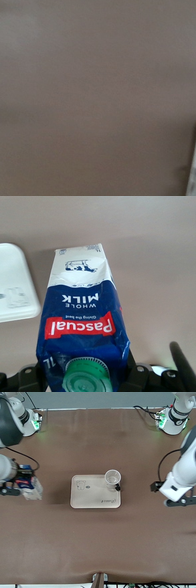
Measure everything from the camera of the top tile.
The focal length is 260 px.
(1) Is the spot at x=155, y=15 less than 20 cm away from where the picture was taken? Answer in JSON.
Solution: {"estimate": false}
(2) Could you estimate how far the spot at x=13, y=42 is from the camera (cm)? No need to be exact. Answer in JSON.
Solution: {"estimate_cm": 46}
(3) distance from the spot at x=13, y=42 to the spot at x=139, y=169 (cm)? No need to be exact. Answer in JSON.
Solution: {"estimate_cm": 33}
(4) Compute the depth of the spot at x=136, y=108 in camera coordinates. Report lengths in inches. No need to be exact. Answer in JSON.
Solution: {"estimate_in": 18}
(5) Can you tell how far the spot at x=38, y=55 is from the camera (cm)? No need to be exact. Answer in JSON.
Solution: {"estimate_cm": 46}
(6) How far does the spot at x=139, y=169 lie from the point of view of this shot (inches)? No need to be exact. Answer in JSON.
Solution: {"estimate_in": 19}
